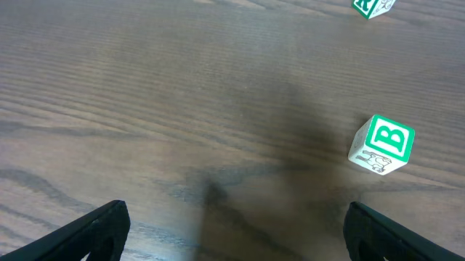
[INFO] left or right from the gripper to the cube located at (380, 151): right
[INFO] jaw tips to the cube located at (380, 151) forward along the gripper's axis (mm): 69
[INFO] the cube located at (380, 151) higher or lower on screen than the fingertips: higher
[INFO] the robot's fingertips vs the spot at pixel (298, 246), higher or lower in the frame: higher
